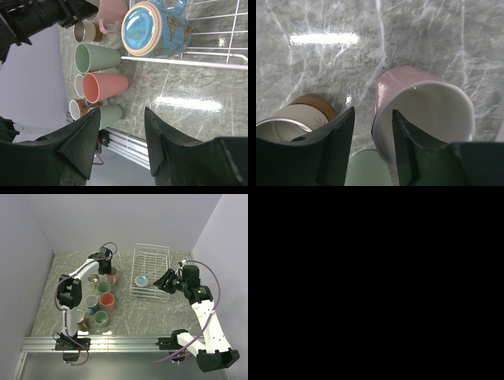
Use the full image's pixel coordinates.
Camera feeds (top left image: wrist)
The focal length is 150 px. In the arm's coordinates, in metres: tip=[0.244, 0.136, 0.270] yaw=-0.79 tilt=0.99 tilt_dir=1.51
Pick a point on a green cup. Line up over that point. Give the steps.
Green cup: at (97, 58)
Where the gripper would land: (211, 83)
Offset right in the picture ~ -0.264 m
Offset up in the picture ~ 0.055 m
Picture right, in the arm's axes = (cos(yaw), sin(yaw)) = (cos(-0.79), sin(-0.79)) = (0.704, -0.710)
Picture up, in the arm's axes = (-sin(yaw), cos(yaw)) = (0.710, 0.704)
Move = offset right * picture right + offset up * picture up = -0.264 * (0.704, -0.710) + 0.055 * (0.710, 0.704) = (-0.147, 0.226) m
Goal = tip + move = (0.244, 0.136) + (-0.147, 0.226) = (0.097, 0.362) m
Distance to move = sqrt((-0.147)**2 + 0.226**2) = 0.270 m
Lined up before moving (within 0.02 m)? 0.270 >= 0.02, so no
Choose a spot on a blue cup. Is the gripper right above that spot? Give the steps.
Blue cup: at (155, 27)
Where the gripper would land: (211, 83)
Offset right in the picture ~ -0.037 m
Offset up in the picture ~ 0.097 m
Picture right, in the arm's axes = (cos(yaw), sin(yaw)) = (cos(-0.79), sin(-0.79)) = (0.704, -0.710)
Picture up, in the arm's axes = (-sin(yaw), cos(yaw)) = (0.710, 0.704)
Move = offset right * picture right + offset up * picture up = -0.037 * (0.704, -0.710) + 0.097 * (0.710, 0.704) = (0.043, 0.095) m
Goal = tip + move = (0.244, 0.136) + (0.043, 0.095) = (0.287, 0.231) m
Distance to move = sqrt(0.043**2 + 0.095**2) = 0.104 m
Lined up (within 0.02 m)? 0.104 >= 0.02, so no
